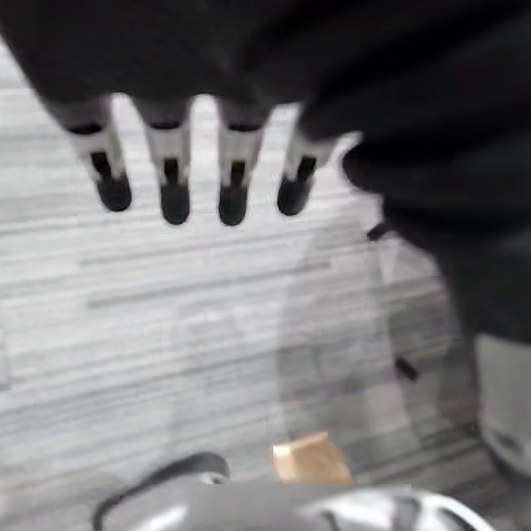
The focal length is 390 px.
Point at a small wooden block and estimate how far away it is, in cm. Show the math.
Pixel: (305, 460)
Edges: (273, 458), (342, 458)
Span in pixels = 342 - 273 = 69 px
Physical span ~ 9.6 cm
Distance = focal length * physical span / span in pixels = 390 * 9.6 / 69 = 54.3 cm
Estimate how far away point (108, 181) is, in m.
0.134
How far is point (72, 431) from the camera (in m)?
0.464
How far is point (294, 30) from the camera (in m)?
0.058
